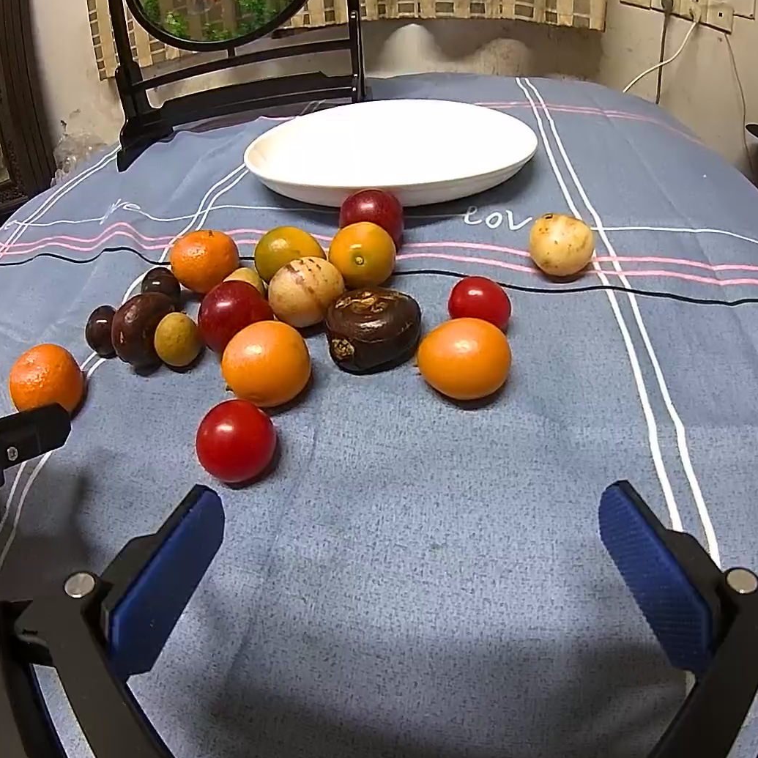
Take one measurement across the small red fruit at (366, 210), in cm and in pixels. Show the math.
Physical size ≈ 4.0 cm
Edge pixels: (342, 202), (403, 224)
Size in the image = √((403 − 342)² + (224 − 202)²) = 65 px
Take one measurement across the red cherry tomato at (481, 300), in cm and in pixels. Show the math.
Physical size ≈ 3.0 cm
Edge pixels: (450, 293), (510, 307)
Size in the image = √((510 − 450)² + (307 − 293)²) = 62 px
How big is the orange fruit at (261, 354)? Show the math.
Physical size ≈ 3.6 cm
Edge pixels: (251, 324), (279, 404)
Size in the image = √((279 − 251)² + (404 − 324)²) = 85 px
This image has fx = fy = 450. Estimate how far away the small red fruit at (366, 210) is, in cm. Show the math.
Distance from the camera = focal length × physical size / size in the image = 450 × 4.0 / 65 = 27.7 cm
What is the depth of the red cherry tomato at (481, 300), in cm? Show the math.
Distance from the camera = focal length × physical size / size in the image = 450 × 3.0 / 62 = 21.8 cm
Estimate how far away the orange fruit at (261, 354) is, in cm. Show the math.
Distance from the camera = focal length × physical size / size in the image = 450 × 3.6 / 85 = 19.1 cm
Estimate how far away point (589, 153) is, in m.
0.374
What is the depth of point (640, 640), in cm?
11.4
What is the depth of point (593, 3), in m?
0.712
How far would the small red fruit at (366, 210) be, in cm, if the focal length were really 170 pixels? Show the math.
Distance from the camera = focal length × physical size / size in the image = 170 × 4.0 / 65 = 10.5 cm
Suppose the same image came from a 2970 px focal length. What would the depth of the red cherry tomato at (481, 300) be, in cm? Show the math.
Distance from the camera = focal length × physical size / size in the image = 2970 × 3.0 / 62 = 143.7 cm
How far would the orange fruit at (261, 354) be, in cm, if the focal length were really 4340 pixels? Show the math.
Distance from the camera = focal length × physical size / size in the image = 4340 × 3.6 / 85 = 183.8 cm
